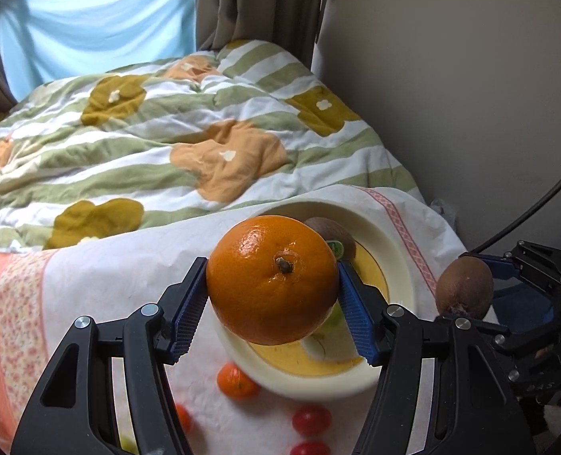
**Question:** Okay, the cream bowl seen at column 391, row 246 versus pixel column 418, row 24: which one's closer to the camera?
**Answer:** The cream bowl seen at column 391, row 246.

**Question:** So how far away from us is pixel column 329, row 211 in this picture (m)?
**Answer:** 0.263 meters.

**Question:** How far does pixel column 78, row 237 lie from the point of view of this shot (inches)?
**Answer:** 15.5 inches.

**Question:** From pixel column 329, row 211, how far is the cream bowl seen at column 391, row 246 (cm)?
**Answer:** 7.9 centimeters.

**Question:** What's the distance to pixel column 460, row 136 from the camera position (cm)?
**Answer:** 57.1 centimeters.

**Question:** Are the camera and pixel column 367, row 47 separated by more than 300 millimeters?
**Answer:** Yes.

